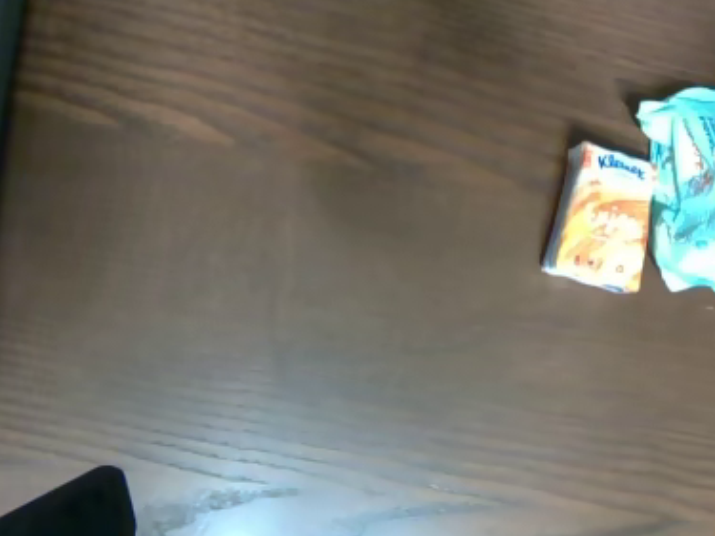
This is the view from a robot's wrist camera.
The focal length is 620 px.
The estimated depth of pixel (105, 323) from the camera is 34.4 cm.
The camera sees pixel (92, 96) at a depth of 35.4 cm.
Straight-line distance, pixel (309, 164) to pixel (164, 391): 14.6 cm.
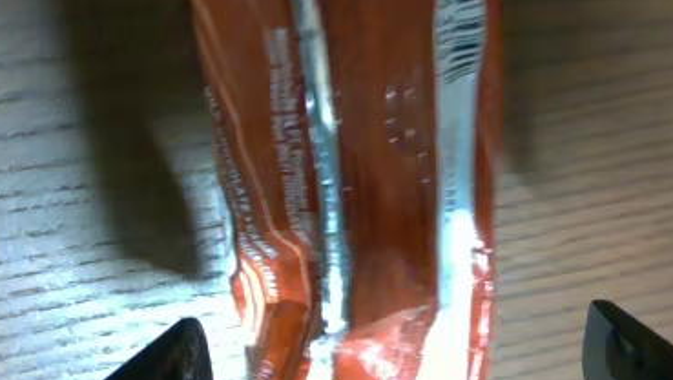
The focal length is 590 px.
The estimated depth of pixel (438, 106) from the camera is 8.3 cm.
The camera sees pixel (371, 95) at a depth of 8.1 cm.
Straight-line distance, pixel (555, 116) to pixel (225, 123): 6.1 cm.
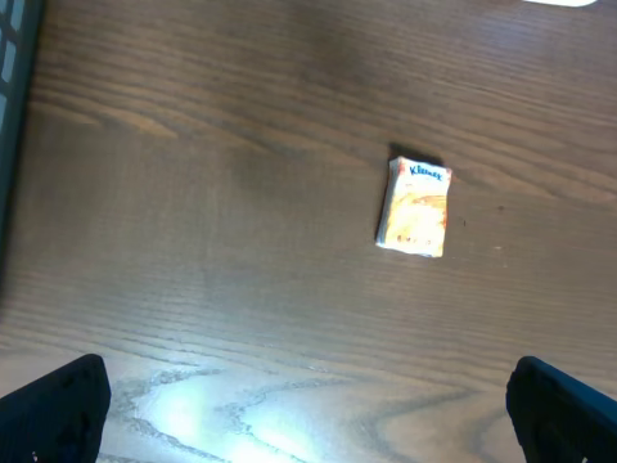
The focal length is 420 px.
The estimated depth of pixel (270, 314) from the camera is 34.4 cm.
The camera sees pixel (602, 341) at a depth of 38.4 cm.
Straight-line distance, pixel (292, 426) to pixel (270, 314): 9.4 cm.
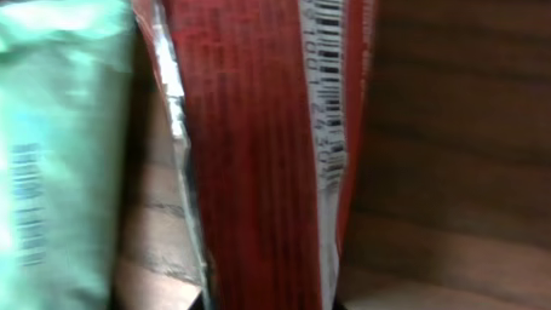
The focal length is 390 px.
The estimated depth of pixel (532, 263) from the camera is 9.1 cm.
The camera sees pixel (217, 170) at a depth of 6.0 cm.
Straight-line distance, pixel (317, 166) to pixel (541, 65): 5.5 cm.
